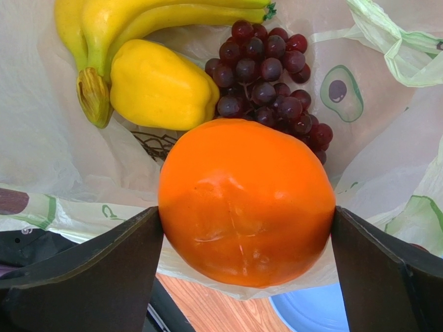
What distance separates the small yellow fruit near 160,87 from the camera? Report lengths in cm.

Roughly 26.1 centimeters from the viewpoint.

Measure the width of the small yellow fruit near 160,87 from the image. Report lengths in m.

About 0.090 meters across.

